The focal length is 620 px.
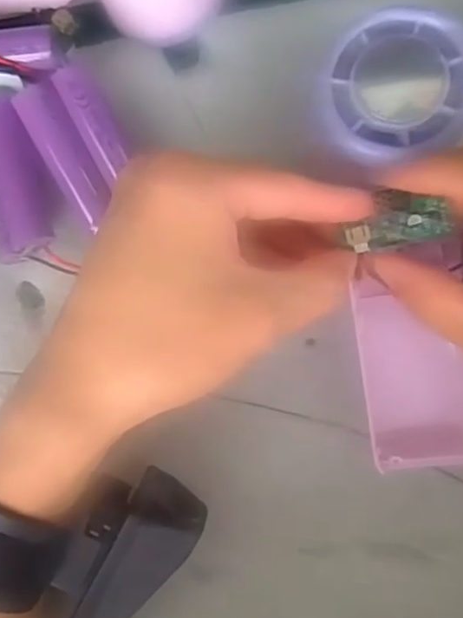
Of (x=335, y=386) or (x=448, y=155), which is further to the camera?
(x=335, y=386)

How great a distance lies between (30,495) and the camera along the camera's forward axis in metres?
0.187

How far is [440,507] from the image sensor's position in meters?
0.264

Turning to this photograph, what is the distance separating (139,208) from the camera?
18.8 cm

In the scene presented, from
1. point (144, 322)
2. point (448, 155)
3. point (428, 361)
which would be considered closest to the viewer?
point (144, 322)

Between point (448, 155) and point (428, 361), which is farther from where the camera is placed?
point (428, 361)

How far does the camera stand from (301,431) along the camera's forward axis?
26.7cm

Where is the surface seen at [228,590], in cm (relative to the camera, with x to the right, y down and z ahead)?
(-0.2, 11.9, 26.2)

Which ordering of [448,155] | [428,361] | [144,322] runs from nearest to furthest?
1. [144,322]
2. [448,155]
3. [428,361]

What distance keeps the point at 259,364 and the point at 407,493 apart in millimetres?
79

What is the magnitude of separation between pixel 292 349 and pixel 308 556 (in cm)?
8.6

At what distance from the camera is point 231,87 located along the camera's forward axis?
27.8cm

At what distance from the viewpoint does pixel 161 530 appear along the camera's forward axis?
0.217 m

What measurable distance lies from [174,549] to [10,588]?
5.8 centimetres

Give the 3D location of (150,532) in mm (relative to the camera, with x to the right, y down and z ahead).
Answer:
(-29, 79, 215)

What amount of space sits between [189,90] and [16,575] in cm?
21.0

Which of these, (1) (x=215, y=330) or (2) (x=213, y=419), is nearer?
(1) (x=215, y=330)

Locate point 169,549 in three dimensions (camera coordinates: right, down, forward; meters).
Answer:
(-0.023, 0.087, 0.221)

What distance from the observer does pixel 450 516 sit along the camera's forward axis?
264 mm

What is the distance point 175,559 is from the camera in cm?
22.4

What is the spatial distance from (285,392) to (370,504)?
2.23 inches

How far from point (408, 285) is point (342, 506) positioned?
0.100 meters

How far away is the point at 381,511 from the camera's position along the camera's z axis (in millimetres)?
263
